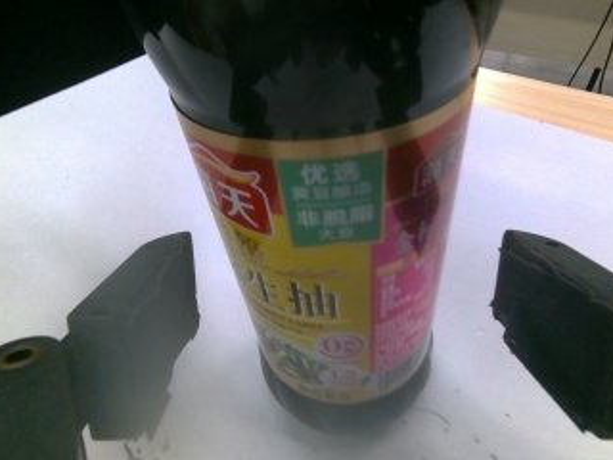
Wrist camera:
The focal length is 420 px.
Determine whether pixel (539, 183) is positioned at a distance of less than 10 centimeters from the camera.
no
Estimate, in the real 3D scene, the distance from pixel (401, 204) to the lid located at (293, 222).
No lid in view, so I can't say.
